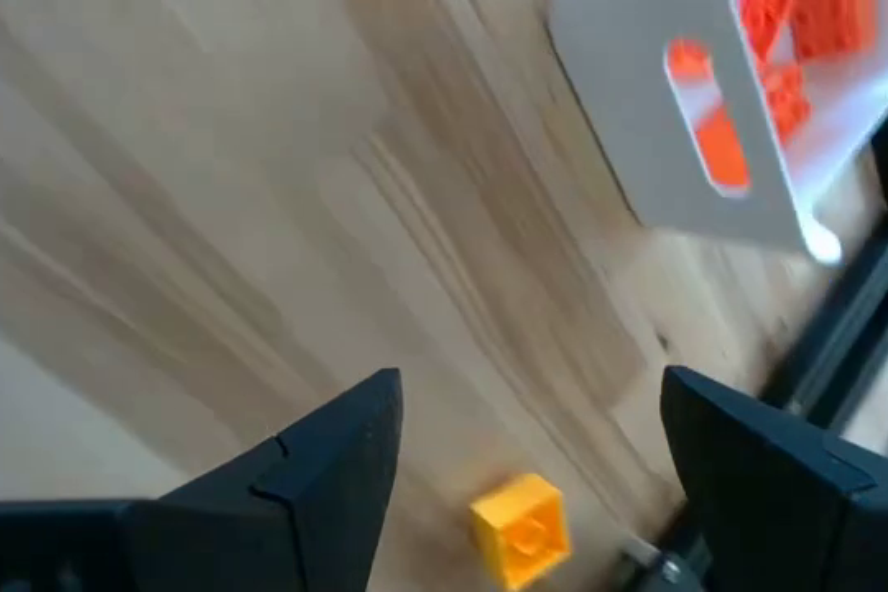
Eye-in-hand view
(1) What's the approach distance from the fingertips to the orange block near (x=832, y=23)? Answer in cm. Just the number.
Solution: 21.0
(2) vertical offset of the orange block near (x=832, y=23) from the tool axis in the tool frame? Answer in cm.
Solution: 9.3 up
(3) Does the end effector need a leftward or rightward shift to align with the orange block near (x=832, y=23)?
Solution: right
